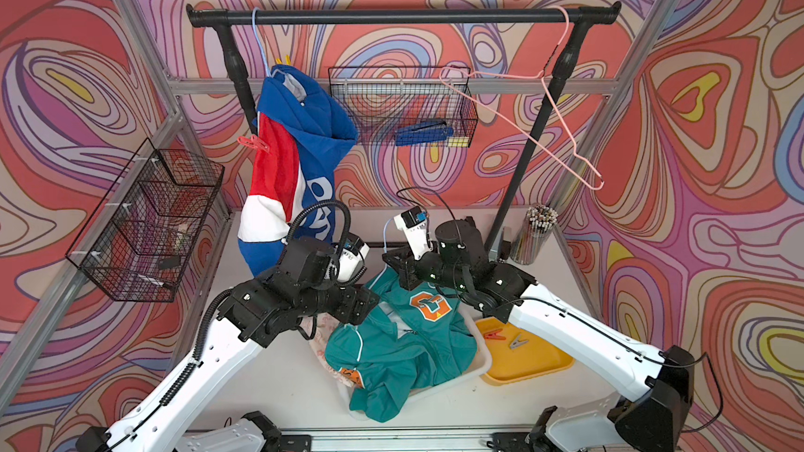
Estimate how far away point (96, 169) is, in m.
0.694
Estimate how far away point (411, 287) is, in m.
0.639
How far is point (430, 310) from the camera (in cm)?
76.0
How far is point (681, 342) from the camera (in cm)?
74.3
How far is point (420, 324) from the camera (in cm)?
75.2
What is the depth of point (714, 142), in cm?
66.9
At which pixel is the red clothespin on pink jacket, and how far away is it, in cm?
(493, 335), 91.6 cm
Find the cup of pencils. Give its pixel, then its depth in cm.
(539, 221), 94.7 cm
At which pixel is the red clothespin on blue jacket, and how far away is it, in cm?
(254, 143), 54.3 cm
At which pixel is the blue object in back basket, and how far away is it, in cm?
(429, 130), 92.1 cm
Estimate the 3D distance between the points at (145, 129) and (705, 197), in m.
1.250
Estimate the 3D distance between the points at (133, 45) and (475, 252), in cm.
90.4
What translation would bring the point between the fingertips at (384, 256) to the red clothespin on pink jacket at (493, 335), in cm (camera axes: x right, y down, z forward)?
29.8, 21.9, 19.6
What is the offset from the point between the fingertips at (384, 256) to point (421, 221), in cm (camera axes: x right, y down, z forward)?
6.5, -6.8, -10.0
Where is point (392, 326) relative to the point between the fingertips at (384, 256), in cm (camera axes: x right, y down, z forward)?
1.8, 14.3, -1.2
